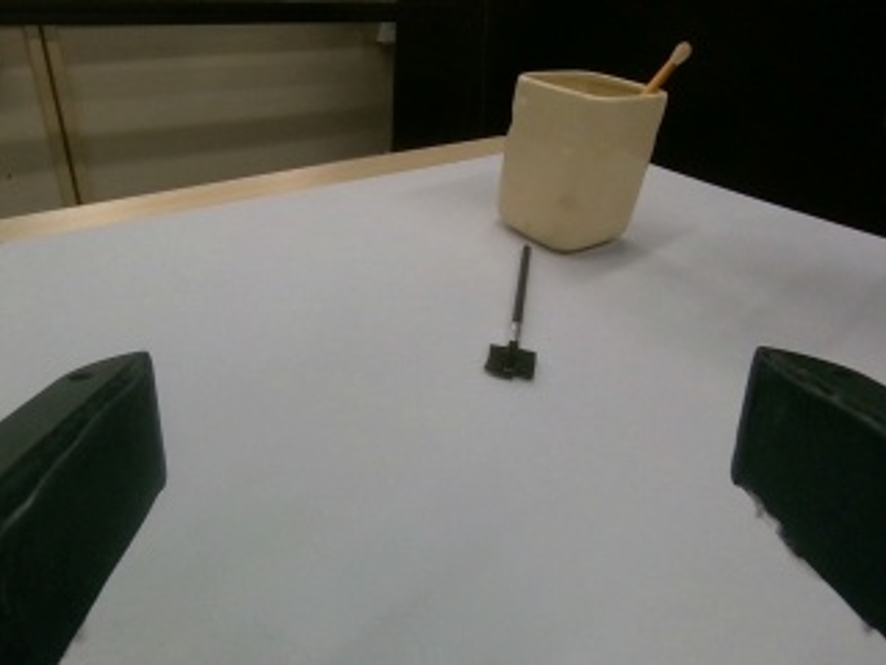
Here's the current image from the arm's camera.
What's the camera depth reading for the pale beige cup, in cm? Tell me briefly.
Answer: 38.7 centimeters, roughly.
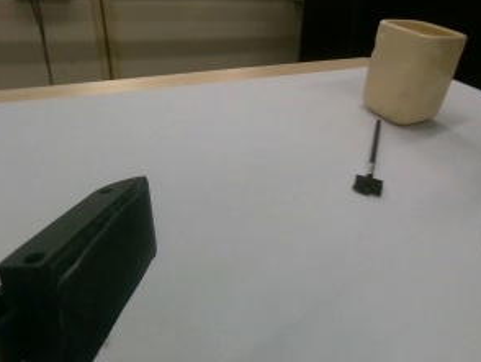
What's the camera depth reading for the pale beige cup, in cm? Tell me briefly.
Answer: 38.7 centimeters, roughly.
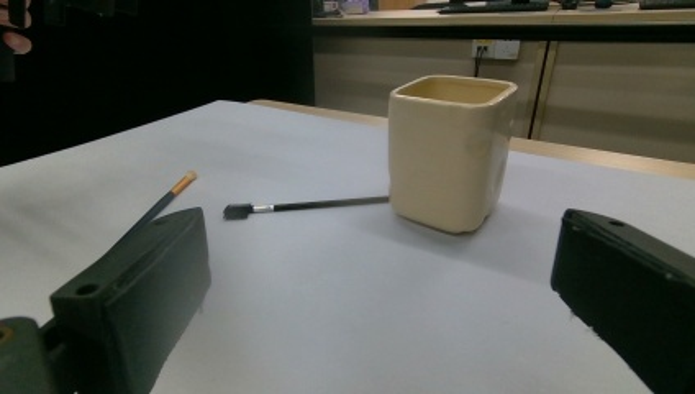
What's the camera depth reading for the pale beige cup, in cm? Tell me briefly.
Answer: 24.3 centimeters, roughly.
